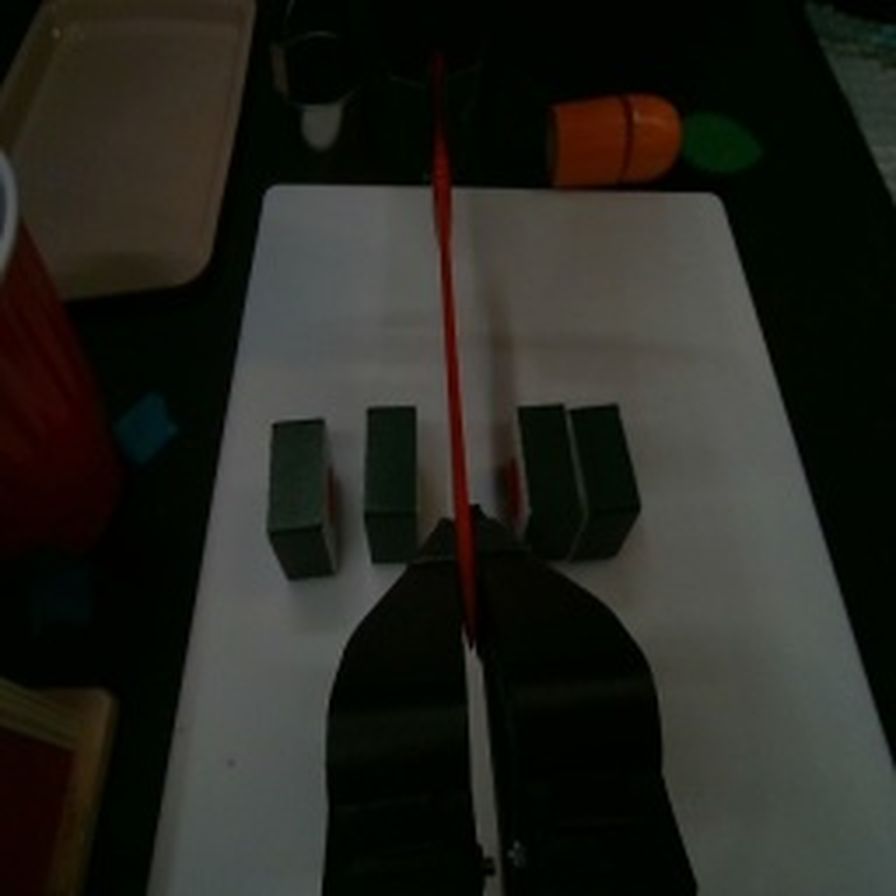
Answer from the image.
What does the sushi at x=393, y=484 measure across?
(1) 18 millimetres (2) 37 millimetres
1
Give the 3D distance separating the white cutting board at x=488, y=334 and the sushi at x=393, y=484.
(1) 222 millimetres (2) 105 millimetres
2
Need the farther of the orange toy at x=614, y=134 and the sushi at x=393, y=484 from the camera.
(1) the orange toy (2) the sushi
1
